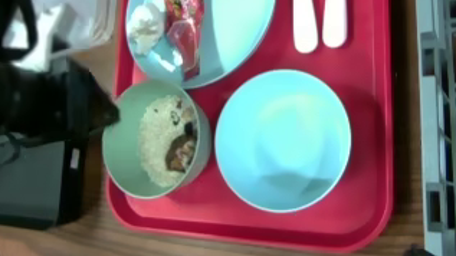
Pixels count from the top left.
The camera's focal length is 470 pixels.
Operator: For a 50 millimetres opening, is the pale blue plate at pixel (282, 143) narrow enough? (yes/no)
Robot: No
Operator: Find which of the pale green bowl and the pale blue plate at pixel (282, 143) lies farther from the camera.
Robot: The pale green bowl
